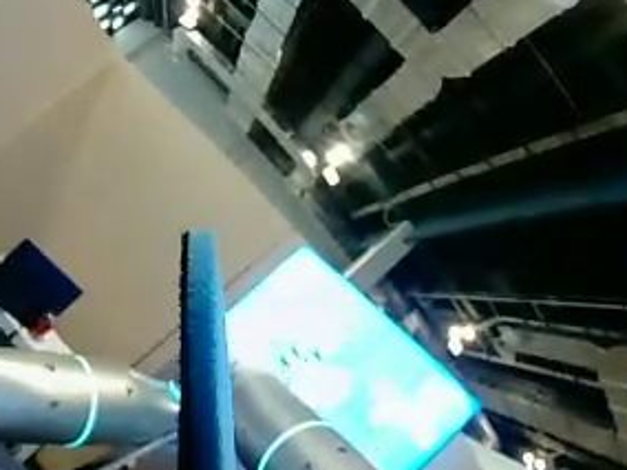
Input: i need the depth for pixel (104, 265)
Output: Roughly 2.11 m
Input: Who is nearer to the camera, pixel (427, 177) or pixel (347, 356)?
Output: Pixel (347, 356)
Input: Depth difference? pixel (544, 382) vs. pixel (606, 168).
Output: Roughly 3.04 m
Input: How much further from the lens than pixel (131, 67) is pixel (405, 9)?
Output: Roughly 2.86 m
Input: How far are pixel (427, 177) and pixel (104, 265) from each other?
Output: Roughly 6.16 m
